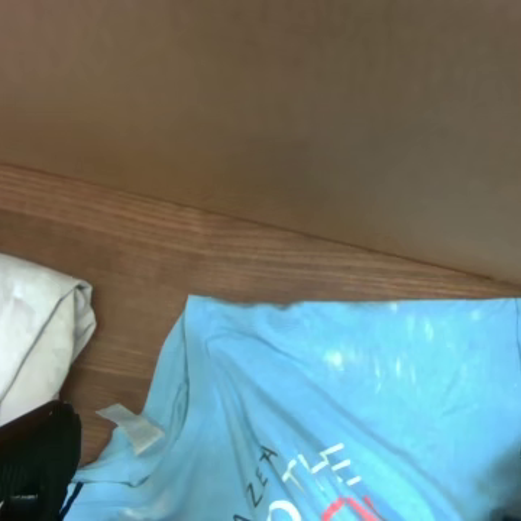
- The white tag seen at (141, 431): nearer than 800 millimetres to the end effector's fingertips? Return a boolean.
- True
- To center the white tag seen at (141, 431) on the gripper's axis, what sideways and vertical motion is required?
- Left by 132 millimetres / down by 216 millimetres
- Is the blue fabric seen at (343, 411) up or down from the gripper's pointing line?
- Down
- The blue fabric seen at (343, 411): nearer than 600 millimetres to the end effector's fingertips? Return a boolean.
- True
